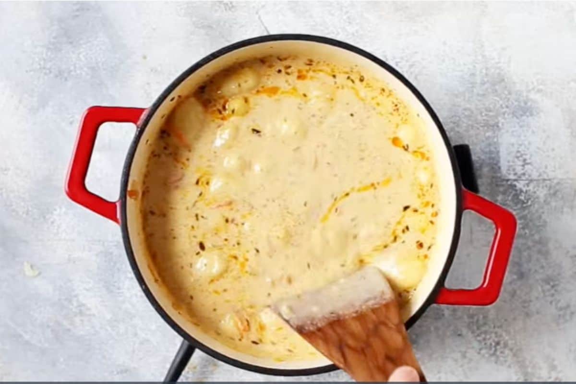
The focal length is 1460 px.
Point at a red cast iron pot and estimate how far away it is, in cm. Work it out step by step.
Pixel: (256, 48)
Opposite edges: (72, 155), (511, 234)
Size in the image = sqrt((511 - 72)**2 + (234 - 155)**2) = 446 px
Physical size ~ 36.0 cm
Distance = focal length * physical size / size in the image = 1460 * 36.0 / 446 = 117.8 cm
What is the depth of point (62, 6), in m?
1.300
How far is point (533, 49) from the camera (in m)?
1.292
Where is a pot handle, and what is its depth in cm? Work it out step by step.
Pixel: (493, 258)
Opposite edges: (473, 304), (498, 205)
Size in the image = sqrt((498 - 473)**2 + (304 - 205)**2) = 102 px
Physical size ~ 8.2 cm
Distance = focal length * physical size / size in the image = 1460 * 8.2 / 102 = 117.4 cm
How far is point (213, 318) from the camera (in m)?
1.223
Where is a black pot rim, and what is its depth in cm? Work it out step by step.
Pixel: (168, 93)
Opposite edges: (131, 266), (435, 116)
Size in the image = sqrt((435 - 131)**2 + (266 - 116)**2) = 339 px
Physical size ~ 27.1 cm
Distance = focal length * physical size / size in the image = 1460 * 27.1 / 339 = 116.7 cm
